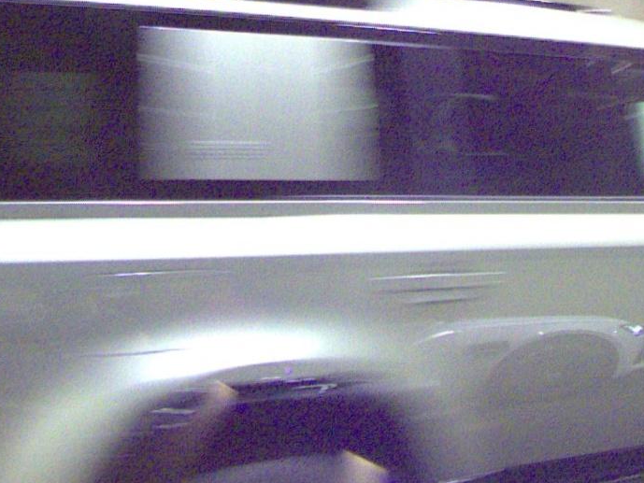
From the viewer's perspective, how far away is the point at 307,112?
3877mm

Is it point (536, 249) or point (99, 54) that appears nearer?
point (99, 54)

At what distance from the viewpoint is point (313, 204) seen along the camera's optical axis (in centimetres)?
225

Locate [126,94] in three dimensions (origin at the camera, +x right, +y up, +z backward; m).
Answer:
(-0.44, 0.33, -2.20)

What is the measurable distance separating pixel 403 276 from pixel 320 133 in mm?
1655

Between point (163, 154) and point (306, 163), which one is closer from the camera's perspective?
point (163, 154)

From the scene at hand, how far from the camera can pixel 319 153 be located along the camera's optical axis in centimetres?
390

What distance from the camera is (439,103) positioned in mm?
2430

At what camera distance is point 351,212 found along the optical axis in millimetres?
2309

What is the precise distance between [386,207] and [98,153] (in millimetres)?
691

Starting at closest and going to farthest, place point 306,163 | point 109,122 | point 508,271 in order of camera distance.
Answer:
point 109,122 → point 508,271 → point 306,163

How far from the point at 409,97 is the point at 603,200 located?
3.18 ft

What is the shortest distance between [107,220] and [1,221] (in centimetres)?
21

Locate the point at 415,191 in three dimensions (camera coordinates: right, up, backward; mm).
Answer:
(253, 126, -2474)

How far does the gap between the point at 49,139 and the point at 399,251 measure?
85 centimetres

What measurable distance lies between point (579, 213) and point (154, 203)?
1.23 m

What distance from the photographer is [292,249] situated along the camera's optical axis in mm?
2217

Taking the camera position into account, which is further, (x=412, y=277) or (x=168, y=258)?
(x=412, y=277)

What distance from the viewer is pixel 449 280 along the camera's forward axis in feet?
7.78

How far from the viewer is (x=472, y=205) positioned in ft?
7.59

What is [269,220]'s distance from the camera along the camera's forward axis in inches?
87.5

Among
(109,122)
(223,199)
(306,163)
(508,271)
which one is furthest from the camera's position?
(306,163)

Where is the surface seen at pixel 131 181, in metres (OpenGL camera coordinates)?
(-0.41, 0.13, -2.15)
